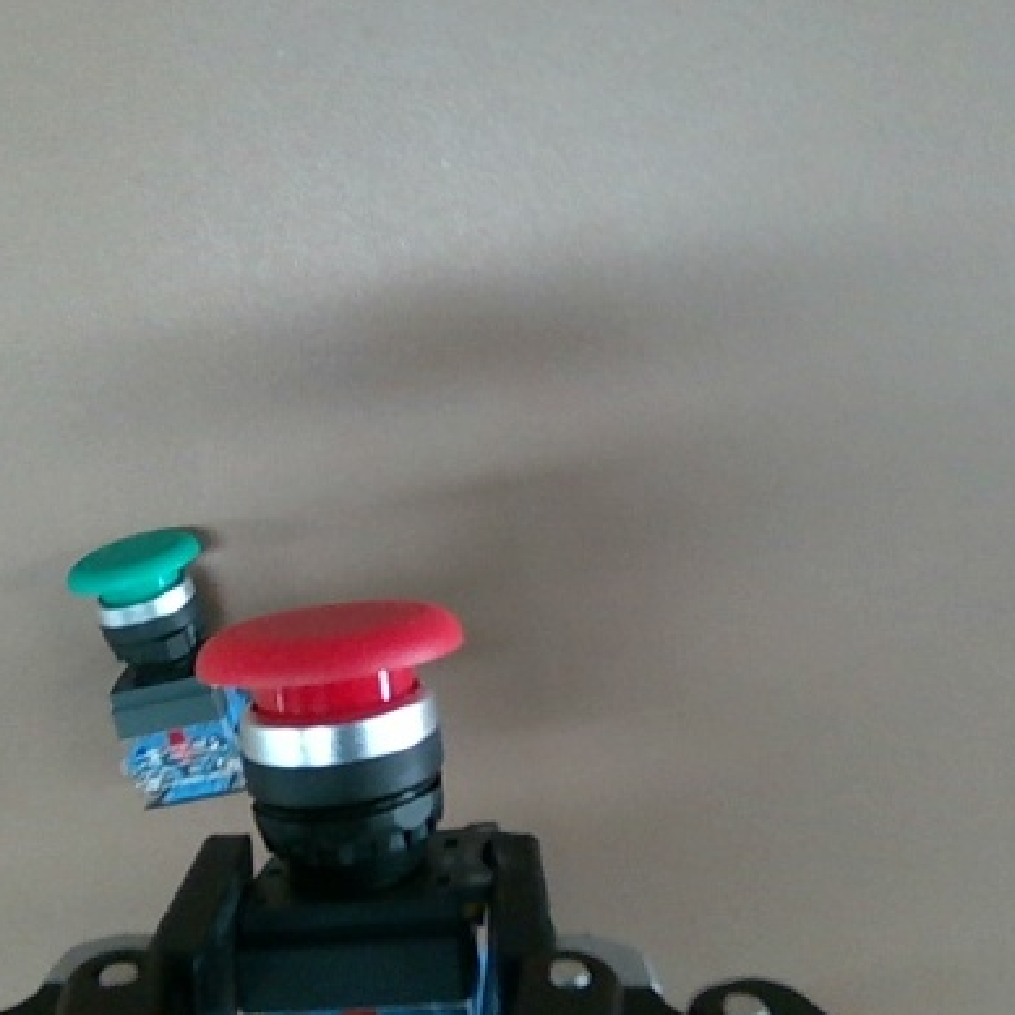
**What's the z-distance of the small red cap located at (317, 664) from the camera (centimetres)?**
14.5cm

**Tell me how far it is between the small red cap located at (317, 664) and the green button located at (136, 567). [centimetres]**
15.3cm

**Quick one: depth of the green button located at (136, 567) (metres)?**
0.282m

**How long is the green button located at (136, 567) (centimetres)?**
3.7cm

